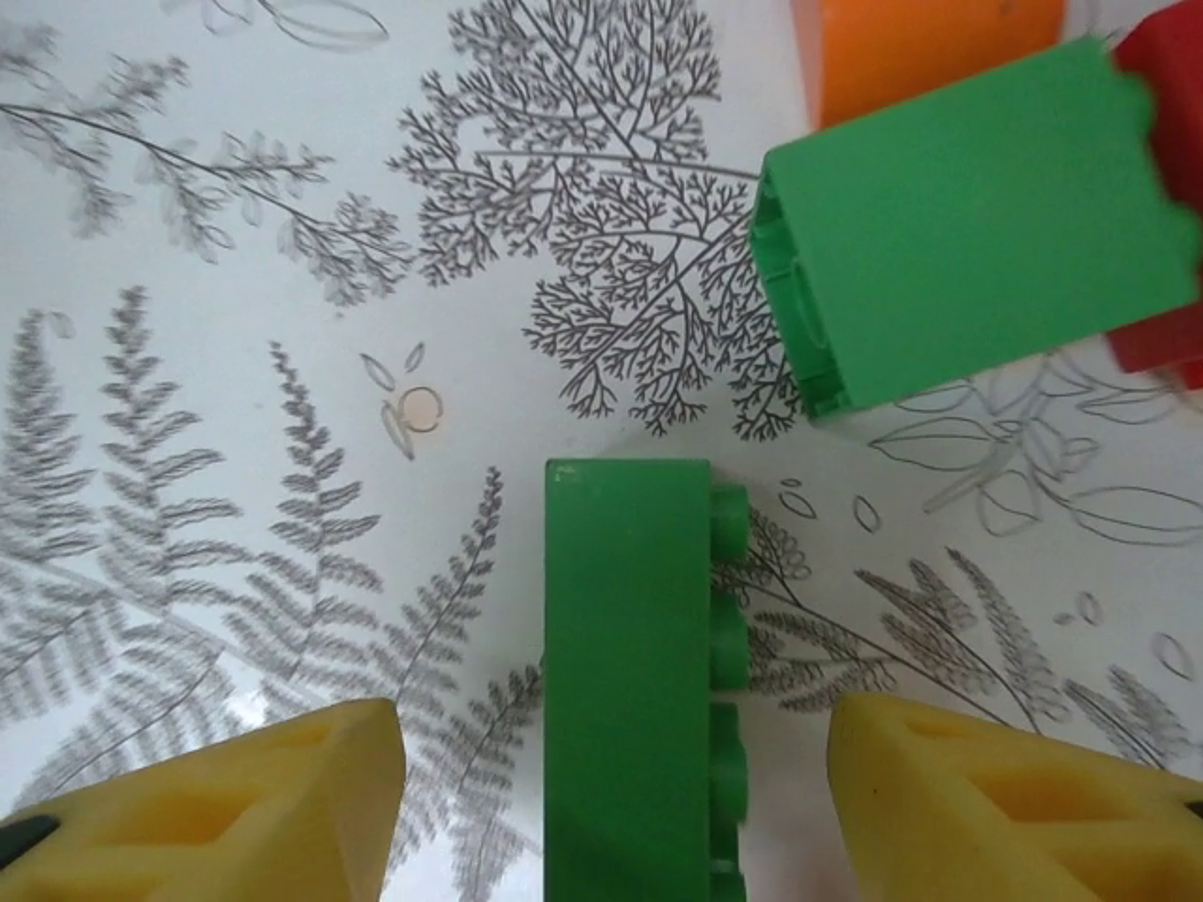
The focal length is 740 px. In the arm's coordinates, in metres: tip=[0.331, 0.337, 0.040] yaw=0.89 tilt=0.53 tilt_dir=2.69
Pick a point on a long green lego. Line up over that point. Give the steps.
Long green lego: pixel (640, 677)
Spot straight below the gripper: (616, 730)
Error right in the picture: about 0.004 m
Error up in the picture: about 0.010 m
Picture right, in the arm's axes = (cos(yaw), sin(yaw)) = (cos(0.89), sin(0.89)) = (0.629, 0.777)
Picture up, in the arm's axes = (-sin(yaw), cos(yaw)) = (-0.777, 0.629)
Move = error right * picture right + error up * picture up = 0.004 * (0.629, 0.777) + 0.010 * (-0.777, 0.629) = (-0.005, 0.009) m
Goal = tip + move = (0.331, 0.337) + (-0.005, 0.009) = (0.326, 0.346) m
Length of the move = sqrt((-0.005)^2 + 0.009^2) = 0.010 m
Lined up already (within 0.02 m)? 0.010 < 0.02, so yes
